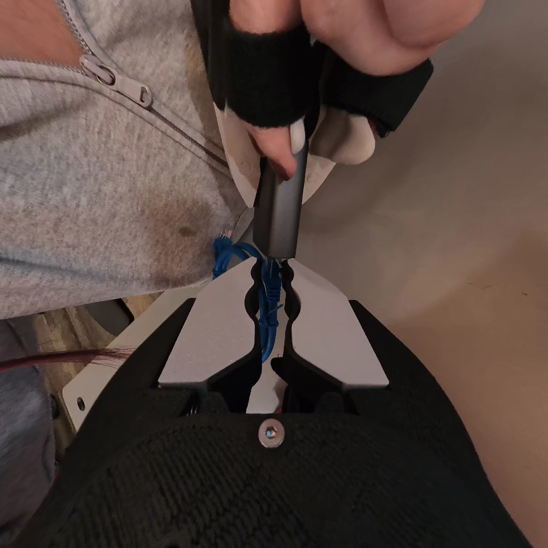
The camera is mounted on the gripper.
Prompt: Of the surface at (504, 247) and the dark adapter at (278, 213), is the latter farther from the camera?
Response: No

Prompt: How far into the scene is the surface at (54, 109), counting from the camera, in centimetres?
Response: 11.8 centimetres

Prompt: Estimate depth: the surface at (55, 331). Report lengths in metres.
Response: 2.193 metres

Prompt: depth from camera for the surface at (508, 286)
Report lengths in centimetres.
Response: 20.2 centimetres

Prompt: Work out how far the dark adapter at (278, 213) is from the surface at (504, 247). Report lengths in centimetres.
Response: 21.5 centimetres

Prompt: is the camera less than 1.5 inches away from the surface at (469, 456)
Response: No

